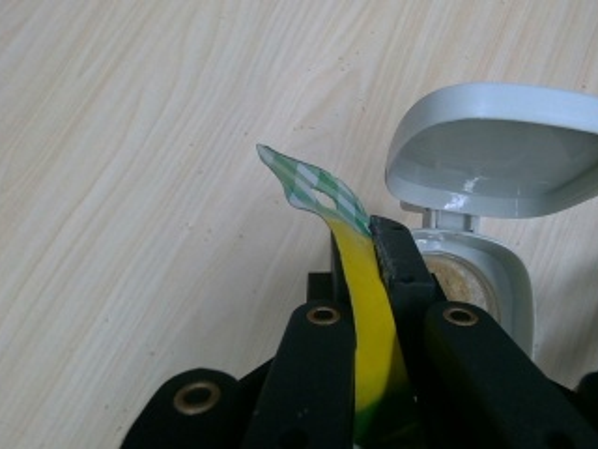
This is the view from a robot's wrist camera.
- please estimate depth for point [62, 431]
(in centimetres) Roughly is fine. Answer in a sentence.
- Seen from the camera, point [62, 431] lies at a depth of 26 centimetres.
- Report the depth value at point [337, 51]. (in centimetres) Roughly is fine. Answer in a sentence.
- From the viewpoint of this photo, point [337, 51] is 31 centimetres away.
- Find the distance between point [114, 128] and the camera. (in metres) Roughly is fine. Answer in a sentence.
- Point [114, 128] appears at a camera distance of 0.31 metres.
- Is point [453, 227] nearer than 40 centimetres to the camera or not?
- Yes.
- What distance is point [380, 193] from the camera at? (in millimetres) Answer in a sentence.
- Point [380, 193] is at a depth of 286 millimetres.
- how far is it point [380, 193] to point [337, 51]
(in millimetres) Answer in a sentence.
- Between point [380, 193] and point [337, 51], the distance is 118 millimetres.
